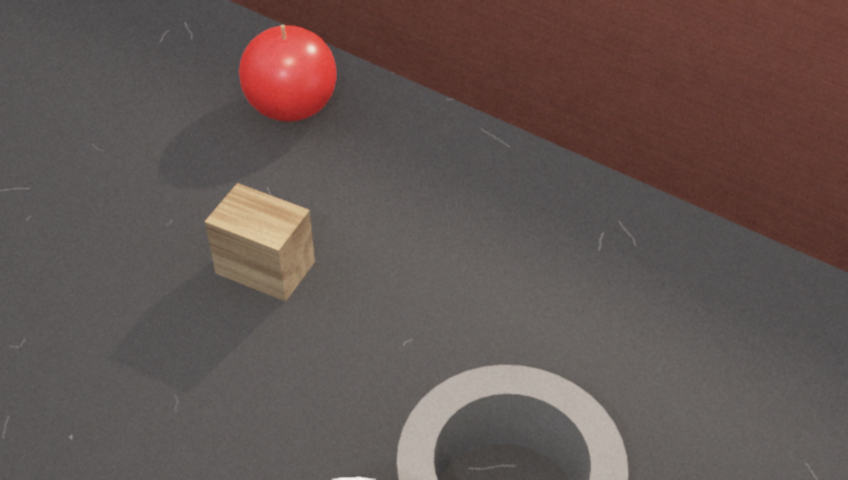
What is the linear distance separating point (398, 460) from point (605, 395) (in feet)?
0.47

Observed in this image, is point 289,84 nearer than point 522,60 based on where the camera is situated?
Yes

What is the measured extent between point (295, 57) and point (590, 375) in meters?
0.28

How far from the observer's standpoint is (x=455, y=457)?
58.7cm

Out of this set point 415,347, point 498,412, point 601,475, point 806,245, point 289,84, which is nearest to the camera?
point 601,475

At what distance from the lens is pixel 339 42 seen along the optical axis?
1383 mm

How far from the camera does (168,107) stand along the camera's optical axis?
77.5 cm

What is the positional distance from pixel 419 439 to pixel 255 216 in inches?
7.01

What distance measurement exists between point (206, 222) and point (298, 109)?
0.13m

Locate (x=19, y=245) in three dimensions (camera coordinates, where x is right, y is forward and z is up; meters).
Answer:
(-0.251, 0.688, -0.003)

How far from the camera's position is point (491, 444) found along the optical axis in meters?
0.59

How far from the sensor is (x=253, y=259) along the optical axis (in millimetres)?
644

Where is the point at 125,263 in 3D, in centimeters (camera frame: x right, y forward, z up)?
(-18.3, 67.9, -1.4)

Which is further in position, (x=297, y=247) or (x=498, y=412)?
(x=297, y=247)

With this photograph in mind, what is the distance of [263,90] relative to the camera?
72.8cm

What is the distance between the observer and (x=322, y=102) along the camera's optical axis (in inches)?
29.37

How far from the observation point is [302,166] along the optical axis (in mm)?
737
